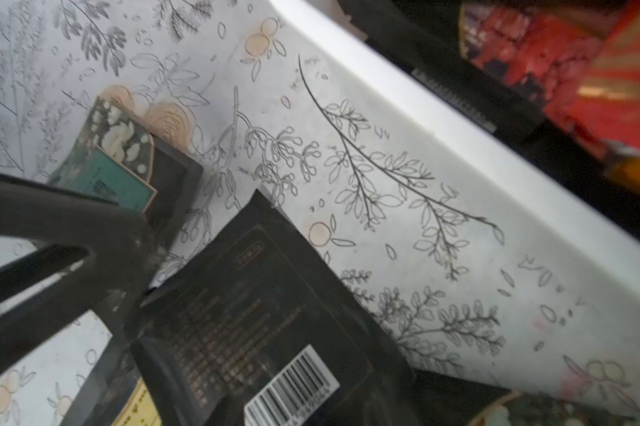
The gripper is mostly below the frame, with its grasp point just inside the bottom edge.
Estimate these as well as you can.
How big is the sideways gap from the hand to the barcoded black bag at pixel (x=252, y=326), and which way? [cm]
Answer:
left 2.0
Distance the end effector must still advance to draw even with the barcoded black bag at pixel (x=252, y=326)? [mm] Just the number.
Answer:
34
